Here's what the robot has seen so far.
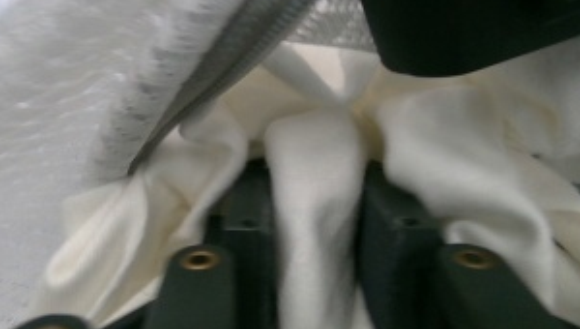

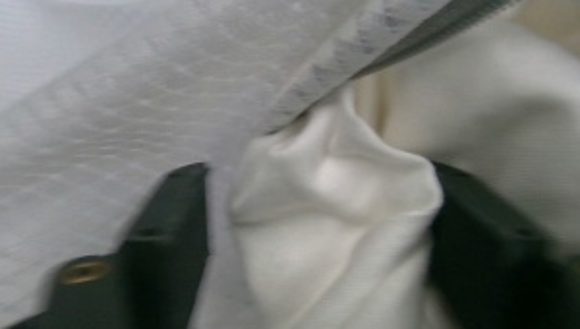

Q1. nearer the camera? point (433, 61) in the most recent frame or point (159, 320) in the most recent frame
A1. point (159, 320) in the most recent frame

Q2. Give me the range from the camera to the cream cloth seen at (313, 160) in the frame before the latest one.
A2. 3.6 inches

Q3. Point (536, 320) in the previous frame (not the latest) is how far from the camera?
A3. 2.3 inches

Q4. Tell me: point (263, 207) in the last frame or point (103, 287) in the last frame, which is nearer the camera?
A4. point (103, 287) in the last frame

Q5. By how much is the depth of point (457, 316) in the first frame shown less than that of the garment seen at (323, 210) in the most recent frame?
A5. 1.3 inches

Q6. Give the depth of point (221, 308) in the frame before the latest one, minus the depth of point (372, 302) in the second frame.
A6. -1.0 inches

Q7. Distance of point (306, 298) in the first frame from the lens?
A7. 3.1 inches

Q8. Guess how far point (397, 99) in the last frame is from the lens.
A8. 4.1 inches

